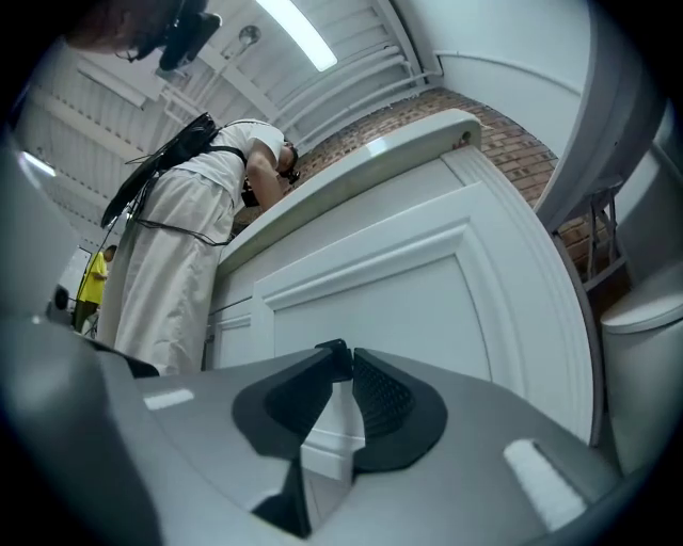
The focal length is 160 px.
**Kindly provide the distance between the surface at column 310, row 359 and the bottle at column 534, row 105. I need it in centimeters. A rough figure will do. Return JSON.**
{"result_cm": null}

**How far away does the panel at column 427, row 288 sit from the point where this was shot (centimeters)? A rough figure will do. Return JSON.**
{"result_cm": 13}

